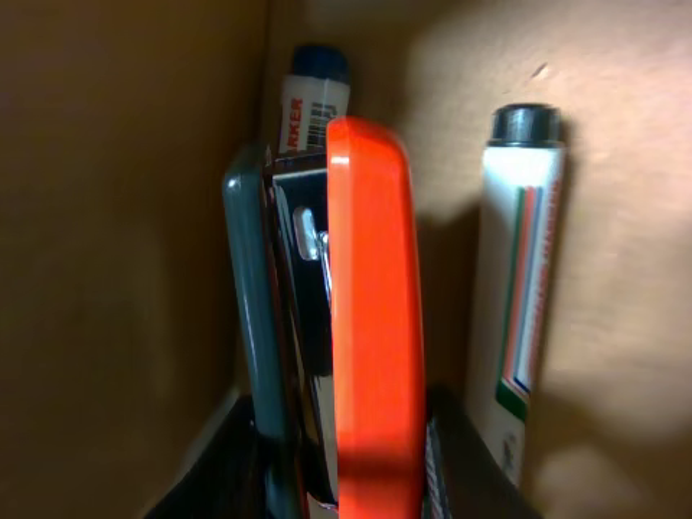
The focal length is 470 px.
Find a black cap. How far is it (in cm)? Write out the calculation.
Location: (524, 121)
Edge pixels: (493, 125), (558, 125)
Apparent size = 558 - 493 = 65 px
Physical size ~ 1.3 cm
Distance from the camera = focal length * physical size / apparent size = 470 * 1.3 / 65 = 9.4 cm
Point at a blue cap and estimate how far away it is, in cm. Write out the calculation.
Location: (319, 62)
Edge pixels: (293, 57), (348, 67)
Apparent size = sqrt((348 - 293)**2 + (67 - 57)**2) = 56 px
Physical size ~ 1.3 cm
Distance from the camera = focal length * physical size / apparent size = 470 * 1.3 / 56 = 10.9 cm
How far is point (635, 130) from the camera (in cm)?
10.1
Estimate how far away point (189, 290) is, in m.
0.108
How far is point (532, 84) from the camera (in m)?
0.104
